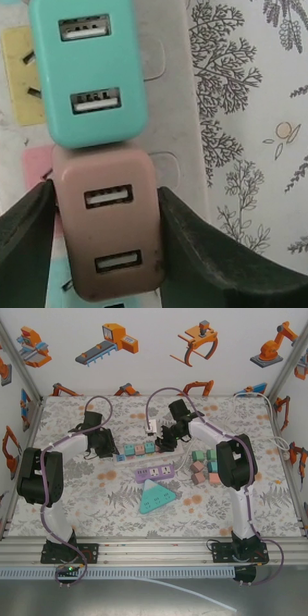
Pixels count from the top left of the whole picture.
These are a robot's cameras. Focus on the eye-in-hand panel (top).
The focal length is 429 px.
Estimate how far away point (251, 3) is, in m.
0.184
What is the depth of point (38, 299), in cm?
11.5
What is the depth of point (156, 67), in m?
0.154
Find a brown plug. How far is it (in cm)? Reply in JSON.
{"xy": [106, 223], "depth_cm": 11.1}
